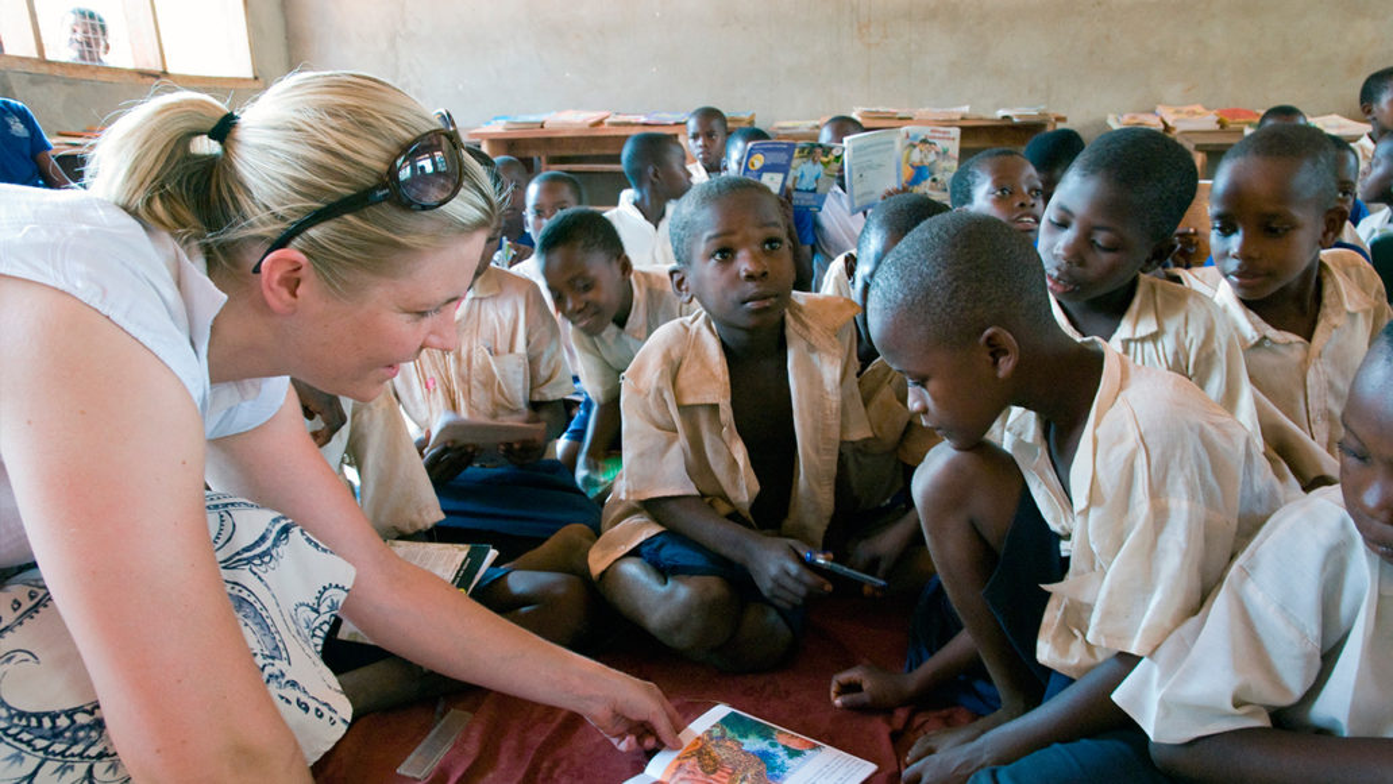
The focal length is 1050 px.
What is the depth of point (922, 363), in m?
0.953
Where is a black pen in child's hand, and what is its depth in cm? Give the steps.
Location: (841, 570)
Opposite edges: (802, 555), (886, 586)
Apparent span = sqrt((886 - 802)^2 + (586 - 555)^2) = 90 px
Real span ≈ 10.0 cm
Distance from the camera = focal length * real span / apparent span = 1050 * 10.0 / 90 = 116.7 cm
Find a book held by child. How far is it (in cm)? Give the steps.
Location: (900, 162)
Opposite edges: (847, 173), (959, 147)
Apparent span = sqrt((959 - 847)^2 + (173 - 147)^2) = 115 px
Real span ≈ 22.5 cm
Distance from the camera = focal length * real span / apparent span = 1050 * 22.5 / 115 = 205.4 cm
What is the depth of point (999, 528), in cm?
102.8
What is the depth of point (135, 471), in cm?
66.6
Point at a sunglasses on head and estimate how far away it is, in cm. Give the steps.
Location: (400, 181)
Opposite edges: (253, 267), (467, 147)
Apparent span = sqrt((467 - 253)^2 + (267 - 147)^2) = 245 px
Real span ≈ 18.0 cm
Distance from the camera = focal length * real span / apparent span = 1050 * 18.0 / 245 = 77.1 cm
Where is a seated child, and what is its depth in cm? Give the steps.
Location: (729, 440)
Opposite edges: (703, 657), (757, 185)
Apparent span = sqrt((757 - 703)^2 + (657 - 185)^2) = 475 px
Real span ≈ 61.2 cm
Distance from the camera = focal length * real span / apparent span = 1050 * 61.2 / 475 = 135.3 cm
